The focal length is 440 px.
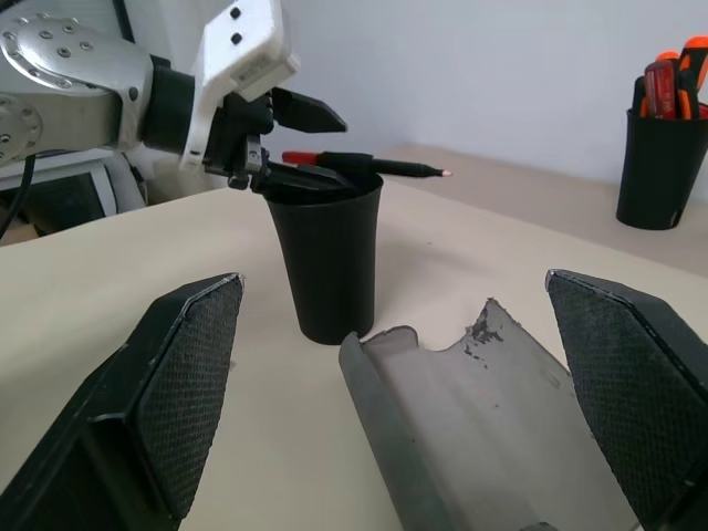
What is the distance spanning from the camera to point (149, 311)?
72 mm

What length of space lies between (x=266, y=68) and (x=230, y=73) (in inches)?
0.69

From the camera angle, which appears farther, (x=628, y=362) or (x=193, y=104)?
(x=193, y=104)

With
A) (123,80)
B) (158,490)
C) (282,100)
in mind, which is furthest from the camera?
(282,100)

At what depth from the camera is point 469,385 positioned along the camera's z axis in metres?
0.27

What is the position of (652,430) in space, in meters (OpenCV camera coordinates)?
(0.046, 0.026, 0.067)

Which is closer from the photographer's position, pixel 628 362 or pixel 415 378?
pixel 628 362

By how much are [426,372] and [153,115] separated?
0.22 metres

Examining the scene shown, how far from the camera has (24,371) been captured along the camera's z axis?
1.055 ft

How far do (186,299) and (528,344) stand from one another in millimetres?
231

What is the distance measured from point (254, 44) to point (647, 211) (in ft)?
1.41

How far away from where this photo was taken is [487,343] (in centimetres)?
28.1

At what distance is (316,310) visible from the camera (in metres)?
0.30

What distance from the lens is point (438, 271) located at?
1.304ft

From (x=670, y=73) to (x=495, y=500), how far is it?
40.9cm

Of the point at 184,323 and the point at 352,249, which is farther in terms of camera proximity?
the point at 352,249

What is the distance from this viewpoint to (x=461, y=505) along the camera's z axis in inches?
7.74

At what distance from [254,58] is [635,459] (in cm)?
21.1

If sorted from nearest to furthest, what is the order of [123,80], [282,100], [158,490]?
1. [158,490]
2. [123,80]
3. [282,100]

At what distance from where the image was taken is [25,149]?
212mm

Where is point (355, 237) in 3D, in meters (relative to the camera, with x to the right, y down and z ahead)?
(0.003, -0.017, 0.272)

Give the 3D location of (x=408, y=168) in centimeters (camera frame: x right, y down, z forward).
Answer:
(4.1, -6.7, 30.6)

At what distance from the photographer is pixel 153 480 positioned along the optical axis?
0.06 meters
